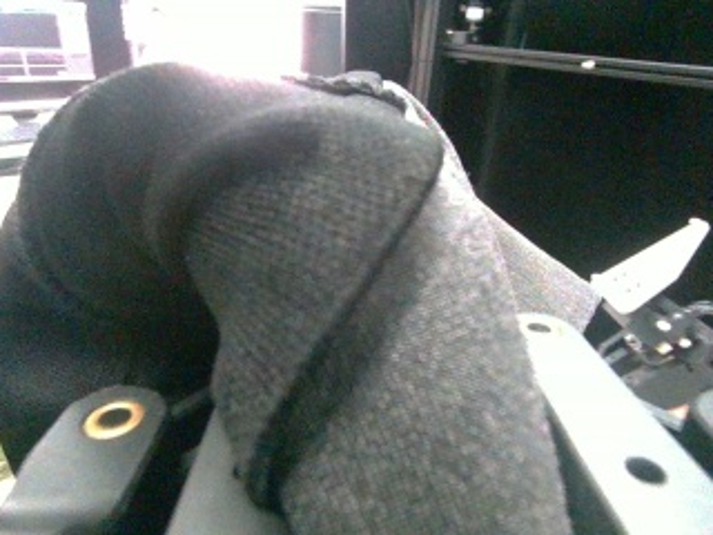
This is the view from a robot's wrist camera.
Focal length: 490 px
**Range to the spot at pixel column 295, row 208, in centimetres? Roughly is fine. Return JSON.**
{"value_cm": 7}

**How much distance separates the camera from the spot at pixel column 589, row 186, in centimetres? Roughly is fine. Return JSON.**
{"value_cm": 135}

**Of the spot at pixel column 252, row 331 and the spot at pixel column 711, row 266, which sits deeper in the scene? Return JSON.**
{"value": "spot at pixel column 711, row 266"}

**Which one's further back, the spot at pixel column 707, row 65 or the spot at pixel column 587, row 206? Return JSON.**
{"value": "spot at pixel column 587, row 206"}

**Tell me the distance between the camera and the spot at pixel column 669, row 212. Report lengths in centimetres. Roughly is fine. Return JSON.**
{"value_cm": 122}

**Measure the spot at pixel column 711, row 266 to the spot at pixel column 252, row 331, straight line. Report lengths in centimetres. Roughly is fine. Return JSON.**
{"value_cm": 141}

**What distance is there between the spot at pixel column 295, row 208 and the spot at pixel column 707, row 65, in centimetres? Roughly is fine. Return JSON.**
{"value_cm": 135}

